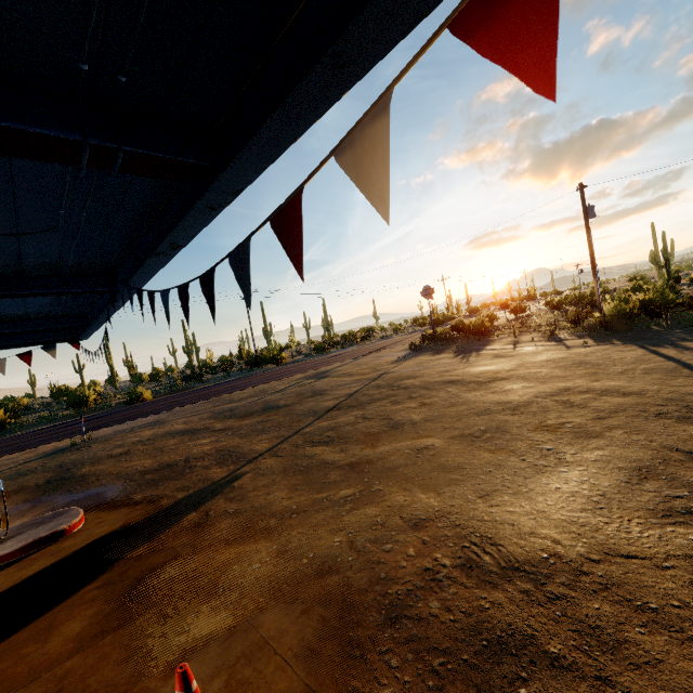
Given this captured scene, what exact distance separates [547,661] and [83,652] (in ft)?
15.3

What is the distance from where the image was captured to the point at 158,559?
5.31 m

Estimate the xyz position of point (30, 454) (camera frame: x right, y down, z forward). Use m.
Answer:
(-12.60, 4.30, 13.83)

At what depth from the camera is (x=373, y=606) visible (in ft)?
12.1

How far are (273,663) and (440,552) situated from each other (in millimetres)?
2154

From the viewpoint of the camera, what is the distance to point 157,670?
135 inches

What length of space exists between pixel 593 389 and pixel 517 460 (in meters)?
4.79

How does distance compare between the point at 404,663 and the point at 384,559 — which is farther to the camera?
the point at 384,559

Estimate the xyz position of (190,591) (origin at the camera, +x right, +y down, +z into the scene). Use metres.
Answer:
(-2.04, 3.20, 4.52)

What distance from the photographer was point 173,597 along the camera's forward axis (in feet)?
14.6

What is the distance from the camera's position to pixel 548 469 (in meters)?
5.86

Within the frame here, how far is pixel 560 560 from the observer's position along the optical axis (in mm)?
3793

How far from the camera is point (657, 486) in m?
4.77

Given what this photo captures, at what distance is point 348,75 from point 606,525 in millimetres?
5368

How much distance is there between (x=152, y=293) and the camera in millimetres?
3439

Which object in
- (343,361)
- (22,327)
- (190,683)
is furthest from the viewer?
(343,361)

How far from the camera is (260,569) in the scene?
15.2 feet

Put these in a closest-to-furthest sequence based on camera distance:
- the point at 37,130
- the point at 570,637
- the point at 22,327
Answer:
the point at 37,130
the point at 570,637
the point at 22,327

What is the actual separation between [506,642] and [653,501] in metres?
3.03

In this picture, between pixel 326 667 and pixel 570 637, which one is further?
pixel 326 667

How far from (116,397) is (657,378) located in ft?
130

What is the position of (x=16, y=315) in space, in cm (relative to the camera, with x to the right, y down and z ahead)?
(-610, -57, 641)

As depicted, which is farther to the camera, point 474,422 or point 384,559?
point 474,422
